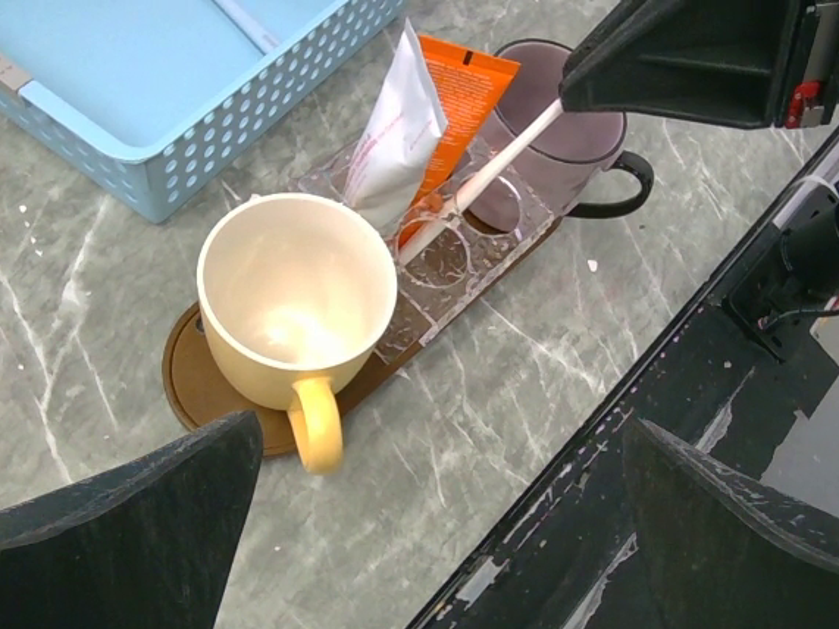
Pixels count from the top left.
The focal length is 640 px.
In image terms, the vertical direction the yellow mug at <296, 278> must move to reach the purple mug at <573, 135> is up.
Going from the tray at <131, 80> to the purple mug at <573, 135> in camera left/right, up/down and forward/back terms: 28.3 cm to the right, 3.9 cm down and 0.7 cm back.
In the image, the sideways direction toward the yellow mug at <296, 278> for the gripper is left.
